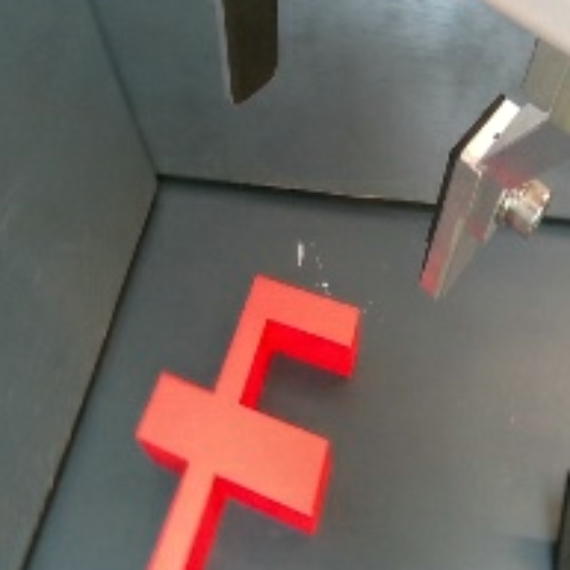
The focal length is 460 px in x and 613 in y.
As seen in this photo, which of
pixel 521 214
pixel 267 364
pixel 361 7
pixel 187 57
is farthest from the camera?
pixel 187 57

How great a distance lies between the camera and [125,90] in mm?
368

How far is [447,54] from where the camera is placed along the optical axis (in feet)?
1.026

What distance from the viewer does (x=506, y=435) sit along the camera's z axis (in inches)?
10.33

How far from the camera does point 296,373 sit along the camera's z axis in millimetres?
293

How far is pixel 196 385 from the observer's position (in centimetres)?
29.7

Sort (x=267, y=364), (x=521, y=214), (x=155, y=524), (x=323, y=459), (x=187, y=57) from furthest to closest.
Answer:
(x=187, y=57), (x=267, y=364), (x=155, y=524), (x=323, y=459), (x=521, y=214)

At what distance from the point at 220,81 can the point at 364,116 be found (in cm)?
11.2

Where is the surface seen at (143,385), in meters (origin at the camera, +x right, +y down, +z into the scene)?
(-0.090, 0.048, 0.301)

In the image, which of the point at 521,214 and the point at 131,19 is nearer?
the point at 521,214

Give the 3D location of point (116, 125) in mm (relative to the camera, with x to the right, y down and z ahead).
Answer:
(-128, -91, 352)

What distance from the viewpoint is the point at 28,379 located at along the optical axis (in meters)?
0.274

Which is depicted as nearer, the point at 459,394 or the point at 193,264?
the point at 459,394

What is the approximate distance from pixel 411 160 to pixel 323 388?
0.459 ft

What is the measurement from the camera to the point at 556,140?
0.091m

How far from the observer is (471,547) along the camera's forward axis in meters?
0.240

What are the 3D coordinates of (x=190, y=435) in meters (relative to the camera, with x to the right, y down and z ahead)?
(-0.050, 0.060, 0.252)

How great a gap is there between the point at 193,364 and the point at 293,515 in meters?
0.103

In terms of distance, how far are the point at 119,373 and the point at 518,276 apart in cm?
27.0

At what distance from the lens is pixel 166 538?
0.756 ft

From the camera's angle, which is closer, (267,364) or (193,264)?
(267,364)

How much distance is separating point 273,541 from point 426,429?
0.099m
